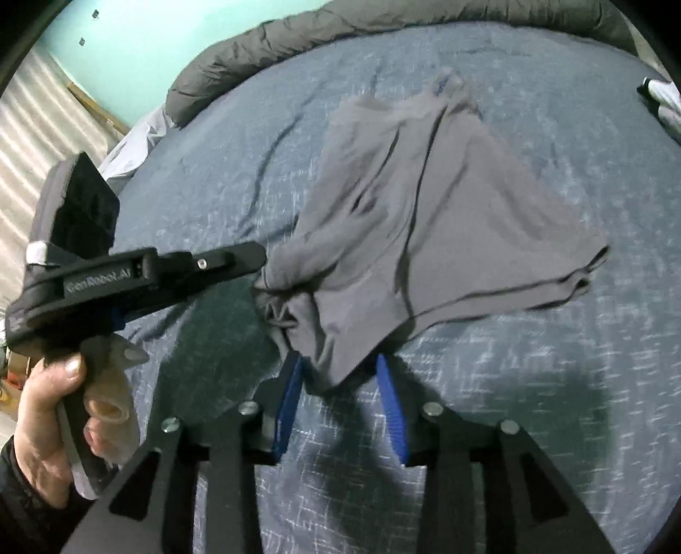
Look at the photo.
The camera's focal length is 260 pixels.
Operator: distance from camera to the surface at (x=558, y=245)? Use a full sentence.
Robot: From where the picture was taken, the surface at (x=558, y=245) is about 4.5in away.
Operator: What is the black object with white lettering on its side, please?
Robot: It is a hand-held gripper device labelled GenRobot.AI.
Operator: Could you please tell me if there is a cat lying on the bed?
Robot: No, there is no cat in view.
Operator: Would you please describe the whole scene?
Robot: A crumpled grey piece of fabric lies on a blue-grey patterned cover, with a rolled dark bedding-like item along the far edge and a pale turquoise wall behind. On the left, a hand holds a black gripper device that reaches toward the fabric. Two black jaws with blue tips extend in from the bottom of the view.
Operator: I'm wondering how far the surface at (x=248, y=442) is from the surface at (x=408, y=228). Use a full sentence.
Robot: The direct distance between the surface at (x=408, y=228) and the surface at (x=248, y=442) works out to 5.4in.
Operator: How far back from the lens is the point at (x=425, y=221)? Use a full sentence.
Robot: The point at (x=425, y=221) appears at a camera distance of 6.0in.
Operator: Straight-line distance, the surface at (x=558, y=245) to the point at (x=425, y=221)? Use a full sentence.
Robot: The distance separating the surface at (x=558, y=245) and the point at (x=425, y=221) is roughly 3.4in.
